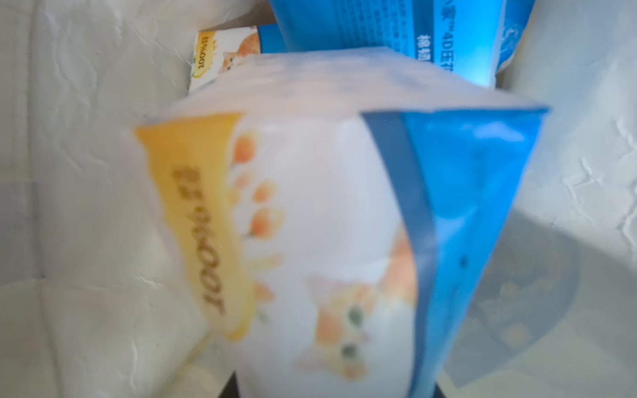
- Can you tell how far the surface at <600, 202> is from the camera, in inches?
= 6
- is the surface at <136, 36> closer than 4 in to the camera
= no
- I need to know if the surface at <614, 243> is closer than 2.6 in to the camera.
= no
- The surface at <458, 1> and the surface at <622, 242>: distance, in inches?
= 6
